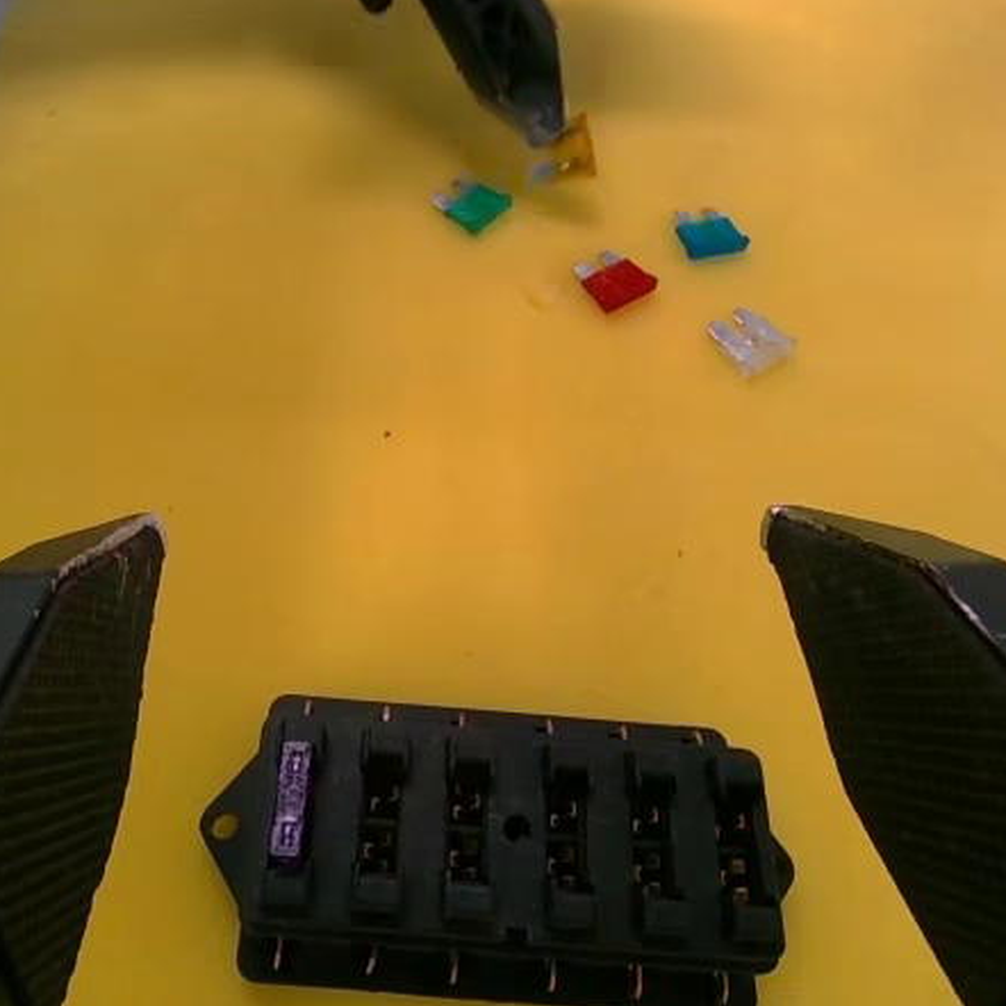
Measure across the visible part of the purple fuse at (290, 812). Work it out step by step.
Physical size: about 1.9 cm
Opposite edges: (284, 863), (299, 741)
Apparent size = sqrt((299 - 284)^2 + (863 - 741)^2) = 123 px
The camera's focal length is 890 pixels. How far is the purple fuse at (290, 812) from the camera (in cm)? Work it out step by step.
Distance = focal length * physical size / apparent size = 890 * 1.9 / 123 = 13.7 cm
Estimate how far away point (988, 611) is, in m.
0.070
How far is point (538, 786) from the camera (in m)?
0.154
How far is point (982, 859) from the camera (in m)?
0.068
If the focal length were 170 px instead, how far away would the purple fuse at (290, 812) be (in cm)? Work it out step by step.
Distance = focal length * physical size / apparent size = 170 * 1.9 / 123 = 2.6 cm
